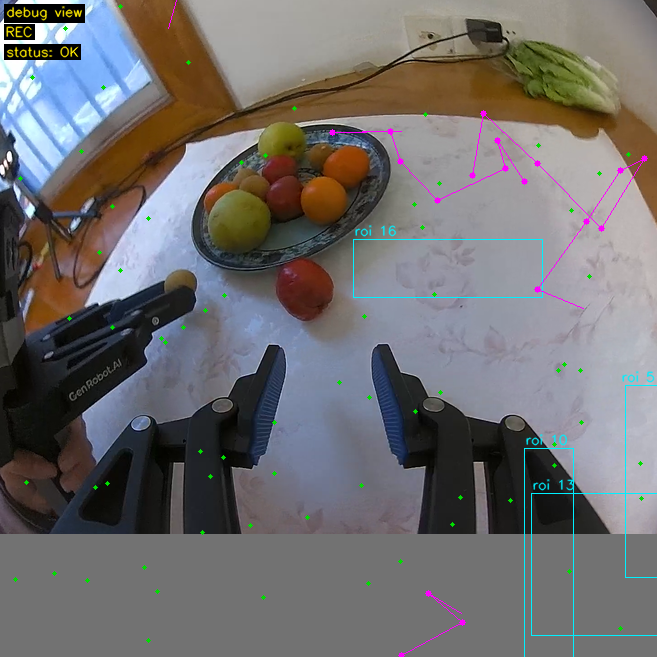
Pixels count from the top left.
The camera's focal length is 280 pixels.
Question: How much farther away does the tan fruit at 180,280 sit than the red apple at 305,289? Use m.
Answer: 0.027 m

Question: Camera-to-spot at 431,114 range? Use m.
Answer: 0.275 m

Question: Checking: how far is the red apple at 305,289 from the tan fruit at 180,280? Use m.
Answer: 0.095 m

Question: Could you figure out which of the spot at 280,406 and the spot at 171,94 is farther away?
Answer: the spot at 171,94

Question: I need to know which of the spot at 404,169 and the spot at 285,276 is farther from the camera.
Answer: the spot at 404,169

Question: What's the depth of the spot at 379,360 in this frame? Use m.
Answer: 0.106 m

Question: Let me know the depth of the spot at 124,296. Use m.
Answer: 0.234 m

